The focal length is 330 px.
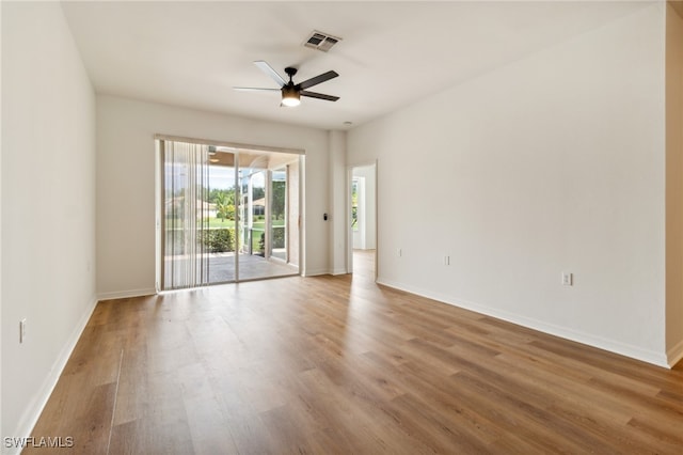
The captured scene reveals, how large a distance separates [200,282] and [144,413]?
11.4ft

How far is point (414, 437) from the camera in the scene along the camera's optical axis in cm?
179

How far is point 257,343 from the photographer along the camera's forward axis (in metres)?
3.08

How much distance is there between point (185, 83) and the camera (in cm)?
416

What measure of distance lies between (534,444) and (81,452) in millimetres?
2312

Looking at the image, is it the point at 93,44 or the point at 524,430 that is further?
the point at 93,44

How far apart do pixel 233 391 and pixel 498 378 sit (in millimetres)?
1894

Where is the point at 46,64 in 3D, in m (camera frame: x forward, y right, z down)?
(2.32, -2.06, -1.14)

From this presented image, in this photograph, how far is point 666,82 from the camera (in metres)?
2.63

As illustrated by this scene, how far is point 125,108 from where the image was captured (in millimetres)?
4699

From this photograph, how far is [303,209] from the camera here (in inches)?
250

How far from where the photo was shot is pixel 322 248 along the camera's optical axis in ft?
21.6

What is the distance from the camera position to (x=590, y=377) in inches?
96.5

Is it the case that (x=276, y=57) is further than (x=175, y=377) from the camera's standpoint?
Yes

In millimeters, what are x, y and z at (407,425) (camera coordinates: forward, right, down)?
(1893, 374, 1127)

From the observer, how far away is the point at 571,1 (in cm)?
261

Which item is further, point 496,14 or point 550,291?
point 550,291

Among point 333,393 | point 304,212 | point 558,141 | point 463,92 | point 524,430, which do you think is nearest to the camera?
point 524,430

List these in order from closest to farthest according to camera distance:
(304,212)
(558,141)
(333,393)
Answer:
(333,393), (558,141), (304,212)

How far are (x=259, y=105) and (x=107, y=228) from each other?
2754 mm

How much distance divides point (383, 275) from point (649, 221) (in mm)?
3558

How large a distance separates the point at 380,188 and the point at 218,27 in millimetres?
3373

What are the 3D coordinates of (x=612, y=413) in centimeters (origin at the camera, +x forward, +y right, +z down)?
(201, 164, 113)
